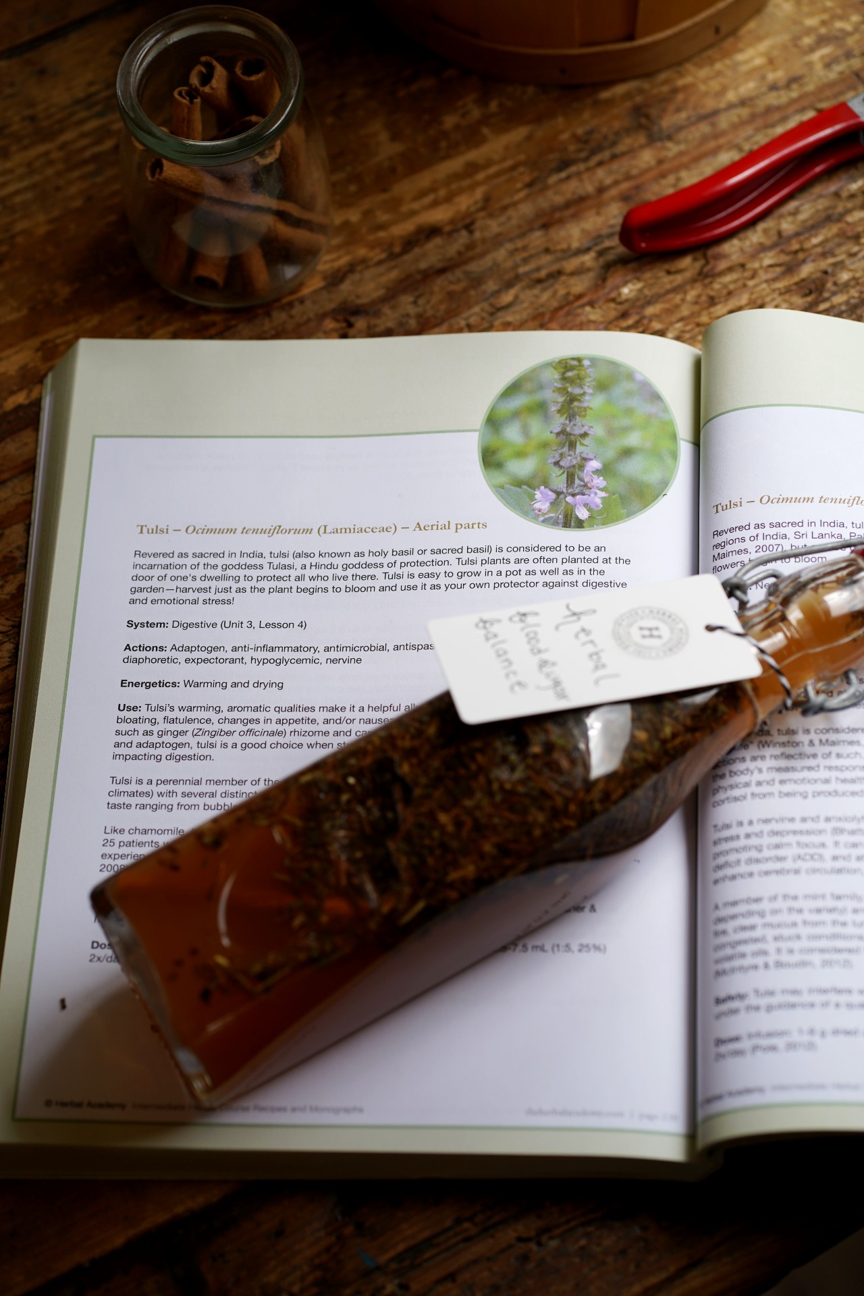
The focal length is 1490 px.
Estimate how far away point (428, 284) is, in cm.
51.2
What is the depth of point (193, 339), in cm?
50.6
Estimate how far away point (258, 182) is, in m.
0.474
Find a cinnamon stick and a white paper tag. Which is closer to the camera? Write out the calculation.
Cinnamon stick: at (225, 192), depth ≈ 47.2 cm
White paper tag: at (592, 651), depth ≈ 40.2 cm
Depths: 40.2 < 47.2
Closer: white paper tag
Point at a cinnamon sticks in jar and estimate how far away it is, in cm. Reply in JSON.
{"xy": [222, 160], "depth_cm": 45.8}
